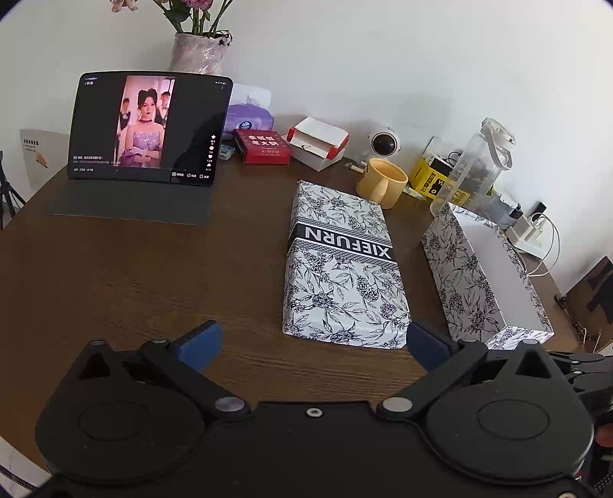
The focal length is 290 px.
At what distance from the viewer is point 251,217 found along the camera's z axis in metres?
0.432

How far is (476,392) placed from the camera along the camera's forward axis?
0.200 feet

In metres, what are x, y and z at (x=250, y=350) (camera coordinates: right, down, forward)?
(-0.072, 0.099, 0.282)

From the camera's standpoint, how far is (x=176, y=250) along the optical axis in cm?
33.8

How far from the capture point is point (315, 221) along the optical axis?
41.3 cm

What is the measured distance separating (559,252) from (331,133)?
1054 mm

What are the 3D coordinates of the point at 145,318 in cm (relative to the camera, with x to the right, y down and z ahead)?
(-18.7, 6.7, 25.9)

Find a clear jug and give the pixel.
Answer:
[475,169]

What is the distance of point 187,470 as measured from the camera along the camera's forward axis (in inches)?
1.50

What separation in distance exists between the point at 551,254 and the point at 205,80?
51.31 inches

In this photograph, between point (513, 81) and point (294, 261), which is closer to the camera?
point (294, 261)

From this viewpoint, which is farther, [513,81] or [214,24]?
[513,81]

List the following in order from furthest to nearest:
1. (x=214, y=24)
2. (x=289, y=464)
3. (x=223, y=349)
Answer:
1. (x=214, y=24)
2. (x=223, y=349)
3. (x=289, y=464)

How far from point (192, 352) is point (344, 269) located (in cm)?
27.4

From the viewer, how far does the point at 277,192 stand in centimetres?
50.4

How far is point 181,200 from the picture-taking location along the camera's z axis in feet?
1.323

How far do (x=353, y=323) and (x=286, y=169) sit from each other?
0.385 m

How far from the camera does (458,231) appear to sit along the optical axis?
0.435 metres
